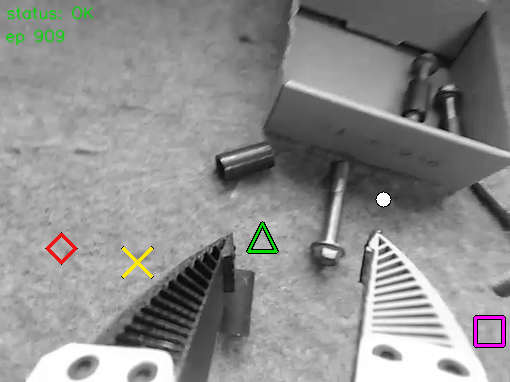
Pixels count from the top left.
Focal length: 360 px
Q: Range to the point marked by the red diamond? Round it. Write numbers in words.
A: Nineteen centimetres.
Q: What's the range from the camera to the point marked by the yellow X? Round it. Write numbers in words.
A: Twenty centimetres.
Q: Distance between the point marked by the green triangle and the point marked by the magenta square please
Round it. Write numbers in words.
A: Fifteen centimetres.
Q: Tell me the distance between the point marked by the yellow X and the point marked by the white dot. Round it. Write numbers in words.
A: Sixteen centimetres.
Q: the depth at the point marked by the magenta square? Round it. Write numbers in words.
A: Twenty-two centimetres.
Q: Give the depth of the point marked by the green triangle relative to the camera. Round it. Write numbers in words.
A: Twenty-two centimetres.
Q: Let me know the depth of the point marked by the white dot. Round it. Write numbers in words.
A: Twenty-five centimetres.
